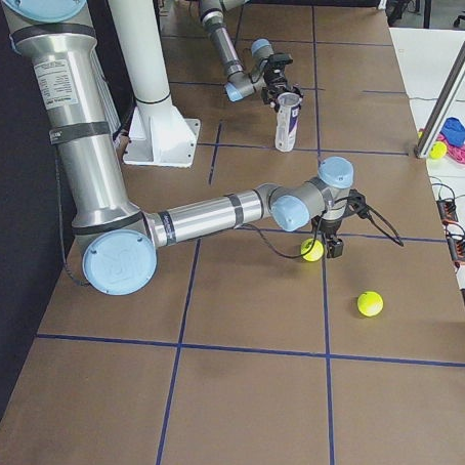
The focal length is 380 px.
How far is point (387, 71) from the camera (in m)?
1.78
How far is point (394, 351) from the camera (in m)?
1.01
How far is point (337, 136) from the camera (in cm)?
150.9
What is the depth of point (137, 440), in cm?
89.1
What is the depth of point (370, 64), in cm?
181.5
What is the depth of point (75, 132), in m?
0.58
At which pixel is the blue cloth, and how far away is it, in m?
(455, 132), 1.648 m
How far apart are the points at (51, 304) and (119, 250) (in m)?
0.62
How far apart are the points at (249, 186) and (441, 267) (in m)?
0.68
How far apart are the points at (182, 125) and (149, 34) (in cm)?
35.6
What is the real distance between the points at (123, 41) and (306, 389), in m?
1.11
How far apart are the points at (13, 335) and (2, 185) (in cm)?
43.8
